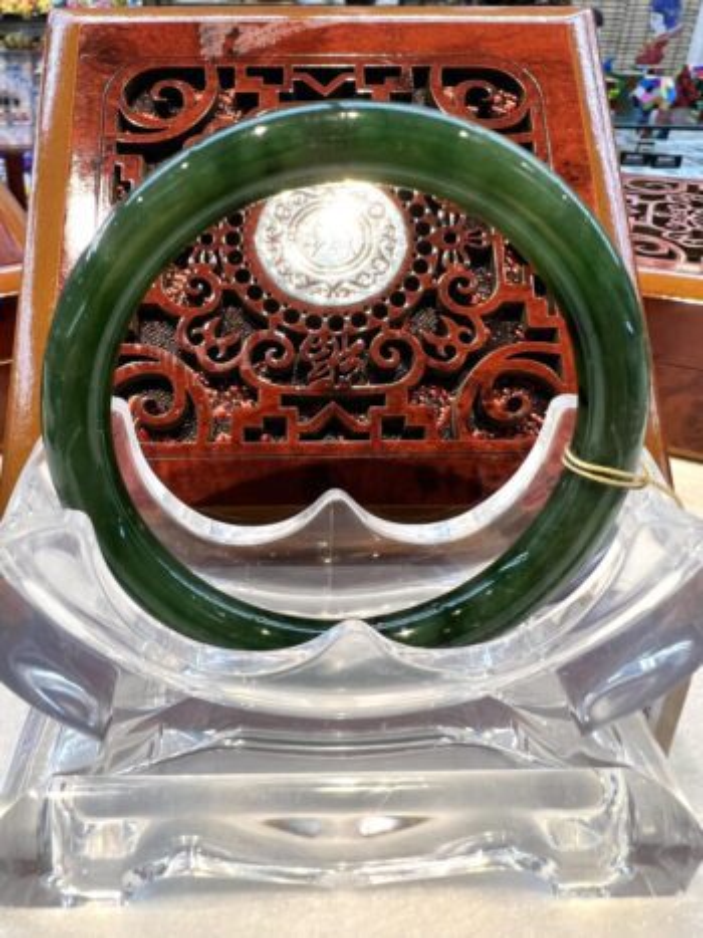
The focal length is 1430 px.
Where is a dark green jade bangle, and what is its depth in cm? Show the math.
Location: (308, 163)
Edges: (49, 368), (639, 338)
Size in pixels = √((639 − 49)² + (368 − 338)²) = 591 px
Physical size ≈ 7.4 cm
Distance = focal length × physical size ÷ size in pixels = 1430 × 7.4 ÷ 591 = 17.9 cm
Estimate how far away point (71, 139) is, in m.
0.231
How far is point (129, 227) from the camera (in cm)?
17.5
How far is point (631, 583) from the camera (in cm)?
18.3
